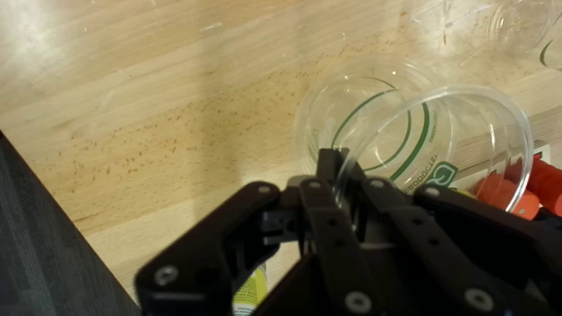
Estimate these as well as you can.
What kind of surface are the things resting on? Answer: They are resting on a light wooden surface.
distance camera the spot at (305, 77)
Report lengths in meters. Roughly is fine. Answer: Approximately 0.27 meters
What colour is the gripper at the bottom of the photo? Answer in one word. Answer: Black
How far from the camera would you say the standing cup at (347, 105) is in meters? Roughly is fine. Answer: Approximately 0.28 meters
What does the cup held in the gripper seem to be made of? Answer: It seems to be made of clear plastic.
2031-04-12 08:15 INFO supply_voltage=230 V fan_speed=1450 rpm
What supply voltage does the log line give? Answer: The log line gives a supply voltage of 230 V.
Is the spot at (481, 209) located more distant from the camera compared to the spot at (43, 289)? Answer yes or no. Answer: No
